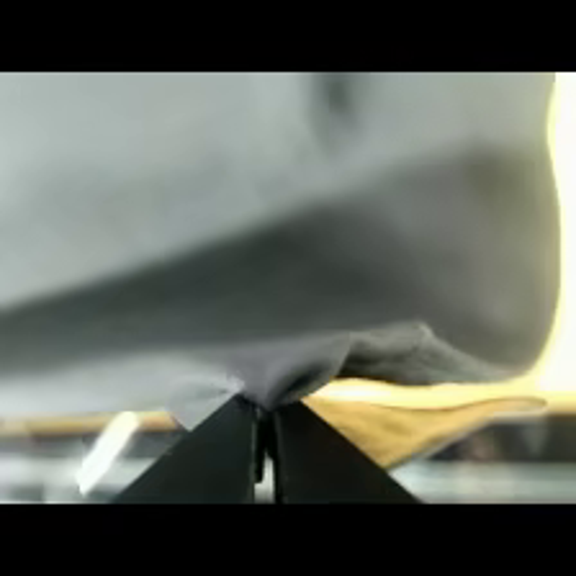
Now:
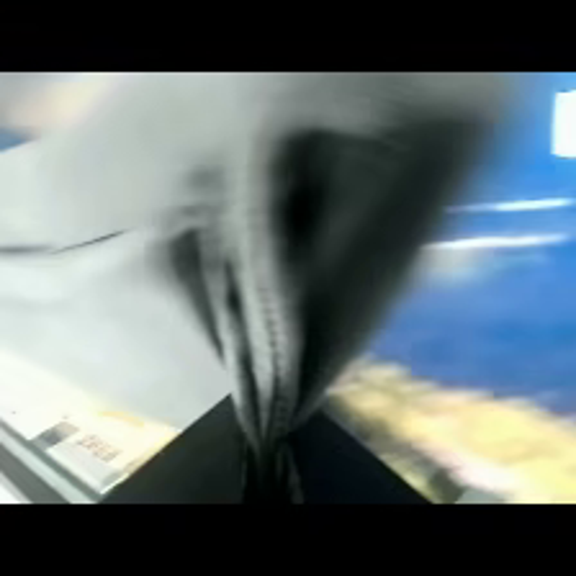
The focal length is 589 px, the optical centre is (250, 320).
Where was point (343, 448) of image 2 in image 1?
on the gripper
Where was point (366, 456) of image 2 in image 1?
on the gripper
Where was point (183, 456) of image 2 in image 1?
on the gripper
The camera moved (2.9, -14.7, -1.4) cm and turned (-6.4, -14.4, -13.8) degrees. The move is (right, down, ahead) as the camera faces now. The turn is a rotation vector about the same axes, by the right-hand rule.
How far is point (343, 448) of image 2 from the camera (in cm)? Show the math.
Same point in image 1: it moves with the camera, so can't triangulate
Depth ≈ 12.3 cm
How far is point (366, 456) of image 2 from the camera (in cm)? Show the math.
Same point in image 1: it moves with the camera, so can't triangulate
Depth ≈ 11.6 cm
